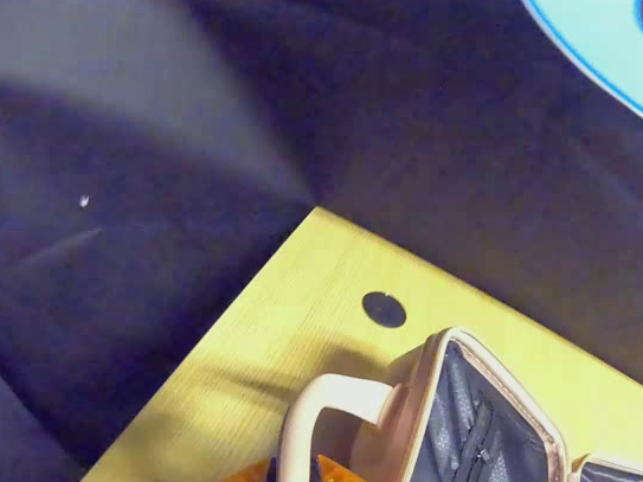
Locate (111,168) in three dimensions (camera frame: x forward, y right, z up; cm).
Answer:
(35.5, -22.0, 9.4)

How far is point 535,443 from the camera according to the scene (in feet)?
0.823

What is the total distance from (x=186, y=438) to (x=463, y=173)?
14.09 inches

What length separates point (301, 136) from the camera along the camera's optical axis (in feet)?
1.291

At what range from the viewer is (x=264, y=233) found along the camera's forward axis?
0.511 meters

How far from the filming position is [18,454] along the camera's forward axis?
11.45 inches

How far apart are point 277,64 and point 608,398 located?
0.662 meters

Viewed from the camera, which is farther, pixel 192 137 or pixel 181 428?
pixel 192 137

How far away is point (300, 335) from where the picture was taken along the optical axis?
33.9cm

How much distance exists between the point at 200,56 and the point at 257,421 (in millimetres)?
379

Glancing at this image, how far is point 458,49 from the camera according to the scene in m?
0.258

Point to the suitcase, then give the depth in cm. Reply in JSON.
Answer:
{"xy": [486, 444], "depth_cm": 23.6}

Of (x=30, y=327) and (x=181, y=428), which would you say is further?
(x=30, y=327)

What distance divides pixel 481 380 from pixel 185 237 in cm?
38.5

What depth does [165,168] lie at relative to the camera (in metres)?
0.391

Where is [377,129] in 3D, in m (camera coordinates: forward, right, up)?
(0.353, 0.055, 0.124)

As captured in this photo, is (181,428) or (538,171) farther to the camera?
(538,171)

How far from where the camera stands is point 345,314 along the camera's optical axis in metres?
0.379
